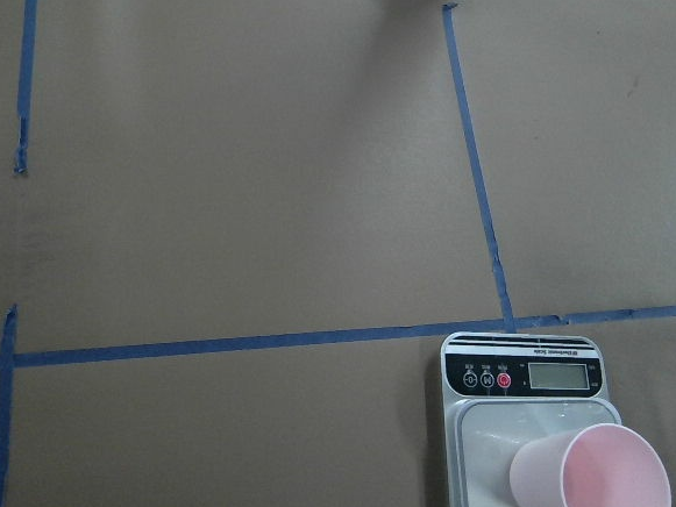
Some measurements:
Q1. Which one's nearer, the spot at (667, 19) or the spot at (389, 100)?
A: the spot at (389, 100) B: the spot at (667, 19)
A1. A

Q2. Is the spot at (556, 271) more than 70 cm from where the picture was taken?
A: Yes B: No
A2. B

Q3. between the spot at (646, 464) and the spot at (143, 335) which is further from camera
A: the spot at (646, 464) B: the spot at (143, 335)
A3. B

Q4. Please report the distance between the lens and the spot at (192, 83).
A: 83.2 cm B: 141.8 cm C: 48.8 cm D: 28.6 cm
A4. C

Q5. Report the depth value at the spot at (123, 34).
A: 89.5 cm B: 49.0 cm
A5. B

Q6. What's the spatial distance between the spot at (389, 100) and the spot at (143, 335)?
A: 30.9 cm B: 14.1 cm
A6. A

